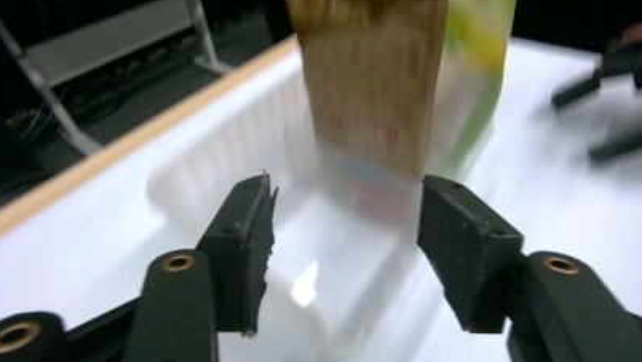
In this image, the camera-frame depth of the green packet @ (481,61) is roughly 16.9cm.
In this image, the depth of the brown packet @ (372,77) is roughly 17.3cm.
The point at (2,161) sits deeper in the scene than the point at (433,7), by 101.5cm.
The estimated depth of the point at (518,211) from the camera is 28.3cm.
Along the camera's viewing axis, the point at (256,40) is 205.7cm out.
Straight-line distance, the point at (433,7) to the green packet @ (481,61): 5.1cm.
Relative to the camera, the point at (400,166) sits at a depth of 21.6cm.
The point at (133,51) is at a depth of 186.0cm.
